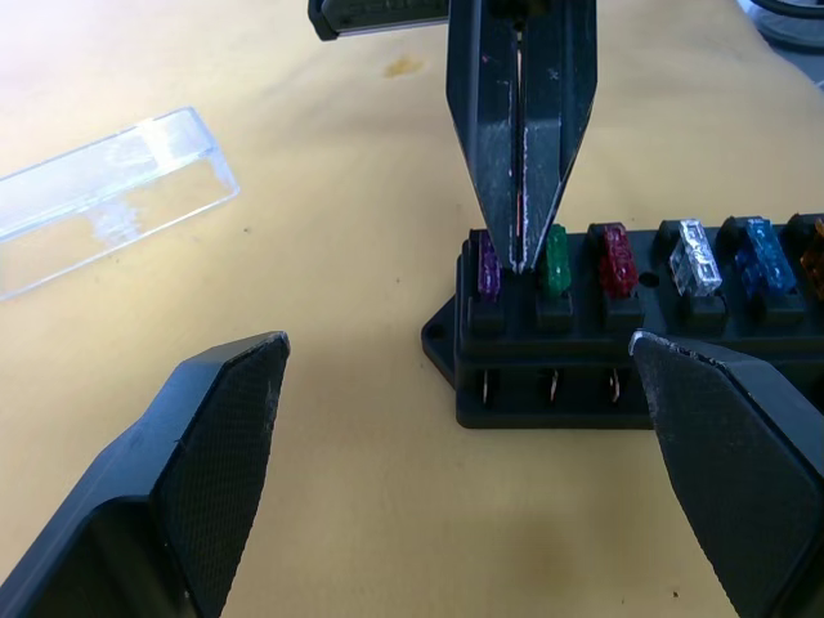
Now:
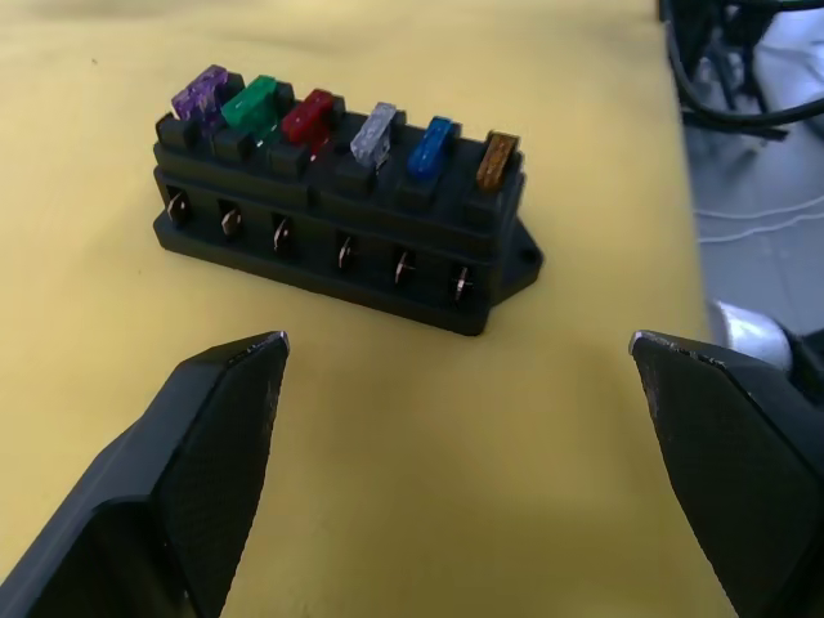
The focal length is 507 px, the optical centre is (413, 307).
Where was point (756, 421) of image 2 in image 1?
on the gripper
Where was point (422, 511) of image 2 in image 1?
out of view
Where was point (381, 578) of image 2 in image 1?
out of view
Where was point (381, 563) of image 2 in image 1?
out of view
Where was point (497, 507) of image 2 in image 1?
out of view
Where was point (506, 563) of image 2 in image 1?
out of view
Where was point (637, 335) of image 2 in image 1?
on the gripper
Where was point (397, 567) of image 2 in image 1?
out of view
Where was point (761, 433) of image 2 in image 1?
on the gripper
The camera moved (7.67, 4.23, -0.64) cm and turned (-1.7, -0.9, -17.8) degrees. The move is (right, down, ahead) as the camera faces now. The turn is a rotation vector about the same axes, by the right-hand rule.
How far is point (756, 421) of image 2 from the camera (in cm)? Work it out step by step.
Same point in image 1: it moves with the camera, so can't triangulate
Depth ≈ 6.5 cm
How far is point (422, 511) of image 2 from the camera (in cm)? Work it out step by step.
Same point in image 1: out of view, so can't triangulate
Depth ≈ 10.4 cm
